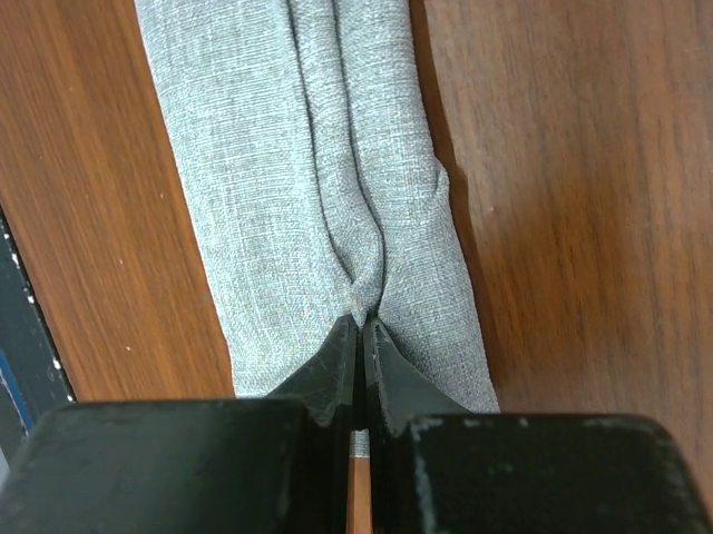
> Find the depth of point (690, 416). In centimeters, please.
About 12.2 cm from the camera.
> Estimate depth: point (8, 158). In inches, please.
It's roughly 9.0 in from the lens.
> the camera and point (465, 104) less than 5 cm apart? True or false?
false
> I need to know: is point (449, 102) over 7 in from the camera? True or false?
false
